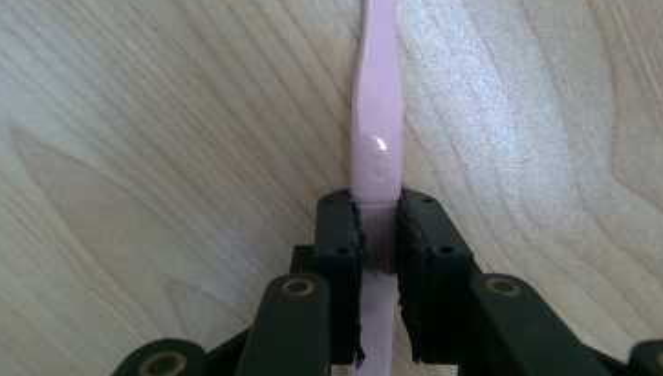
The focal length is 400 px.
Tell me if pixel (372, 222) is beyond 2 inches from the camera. Yep
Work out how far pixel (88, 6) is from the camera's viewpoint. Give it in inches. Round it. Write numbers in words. Four inches
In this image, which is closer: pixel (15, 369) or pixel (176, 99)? Pixel (176, 99)
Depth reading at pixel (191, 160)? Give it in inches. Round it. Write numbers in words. Four inches
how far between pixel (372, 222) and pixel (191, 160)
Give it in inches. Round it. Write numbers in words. Two inches
